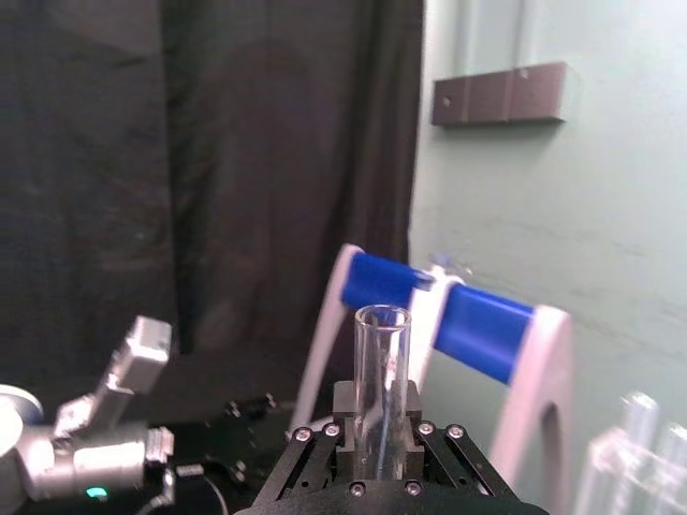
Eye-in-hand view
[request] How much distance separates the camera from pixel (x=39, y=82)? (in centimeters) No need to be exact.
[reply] 59 cm
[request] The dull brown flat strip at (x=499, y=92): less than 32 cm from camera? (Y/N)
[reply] N
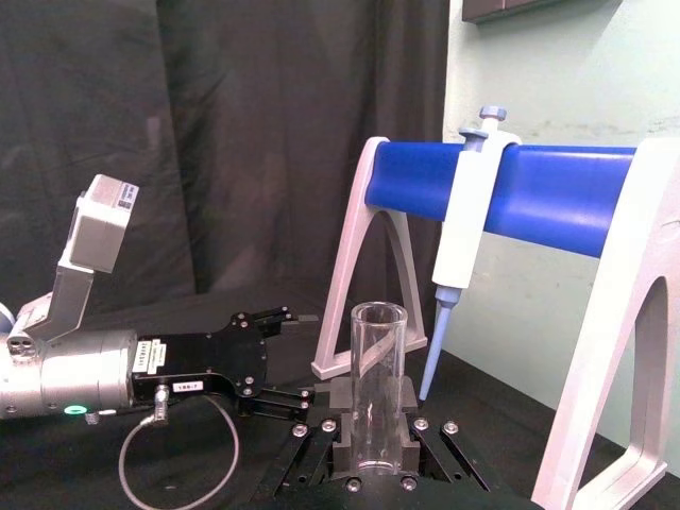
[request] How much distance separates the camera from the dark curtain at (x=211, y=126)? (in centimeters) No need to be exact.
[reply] 69 cm
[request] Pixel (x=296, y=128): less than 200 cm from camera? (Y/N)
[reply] Y
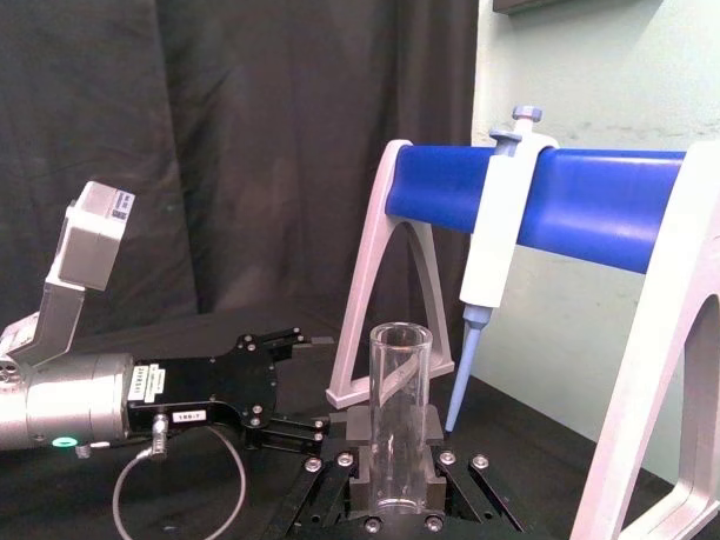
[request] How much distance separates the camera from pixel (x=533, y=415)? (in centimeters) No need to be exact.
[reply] 49 cm
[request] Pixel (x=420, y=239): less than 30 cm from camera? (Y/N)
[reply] N
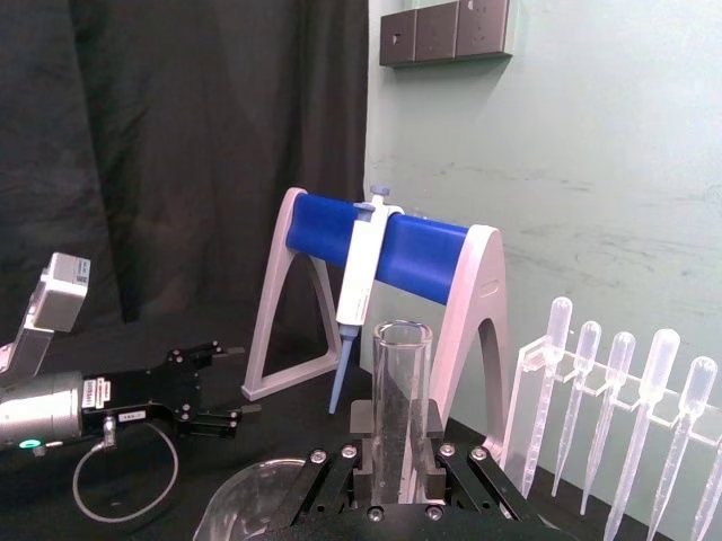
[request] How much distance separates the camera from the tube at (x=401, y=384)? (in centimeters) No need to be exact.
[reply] 13 cm
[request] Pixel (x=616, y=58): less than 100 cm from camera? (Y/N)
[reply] Y
